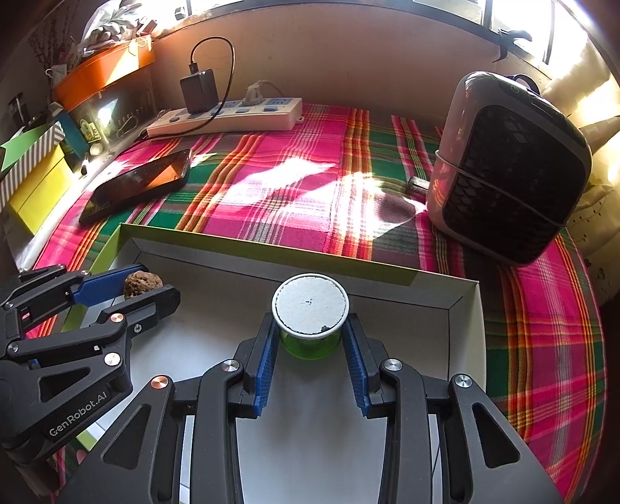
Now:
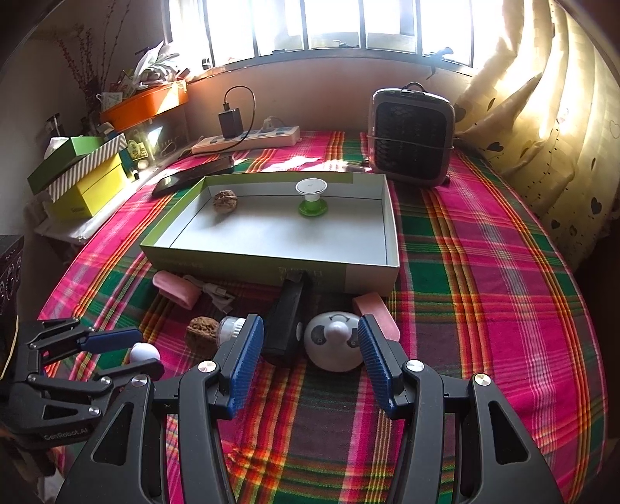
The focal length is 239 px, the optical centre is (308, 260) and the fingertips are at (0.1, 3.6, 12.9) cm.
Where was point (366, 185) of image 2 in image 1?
[433, 290]
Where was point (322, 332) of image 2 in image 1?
out of view
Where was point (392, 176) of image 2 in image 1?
[463, 241]
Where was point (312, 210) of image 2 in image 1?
[310, 347]
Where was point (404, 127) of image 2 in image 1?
[514, 164]
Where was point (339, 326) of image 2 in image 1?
out of view
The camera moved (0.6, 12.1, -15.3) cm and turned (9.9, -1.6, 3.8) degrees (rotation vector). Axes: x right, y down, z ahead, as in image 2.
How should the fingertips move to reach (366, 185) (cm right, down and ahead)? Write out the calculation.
In image 1: (433, 290)
Lens distortion: significant, but it mostly cancels in the depth
Corrected for the turn = (433, 290) rotated by (-9.9, 1.6, -3.8) degrees = (449, 325)
Shift in y = 325 - 185 = 140 px
Pixels from centre = 325 - 260 = 65 px
Depth = (focal length * move down - pixels from centre * move ahead) / shift = (239 * 12.1 - 65 * (-15.3)) / 140 = (2891.9 - (-994.5)) / 140 = 3886.4 / 140 = 27.8 cm
Right of the camera ≈ 7.1 cm
Down from the camera ≈ -9.1 cm
From the fingertips = (right, down, depth) - fingertips = (7.1, -9.1, 27.8) - (0.1, 3.6, 12.9) = (7.0, -12.7, 14.9) cm
Would the fingertips close on that exact spot? no
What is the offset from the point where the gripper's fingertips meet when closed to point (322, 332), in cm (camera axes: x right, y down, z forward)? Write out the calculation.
In image 1: out of view, so can't triangulate
Depth by eye ≈ 14.6 cm
Right of the camera ≈ 0.9 cm
Down from the camera ≈ 4.6 cm
From the fingertips = (right, down, depth) - fingertips = (0.9, 4.6, 14.6) - (0.1, 3.6, 12.9) = (0.8, 1.0, 1.7) cm
Would the fingertips close on that exact spot? maybe
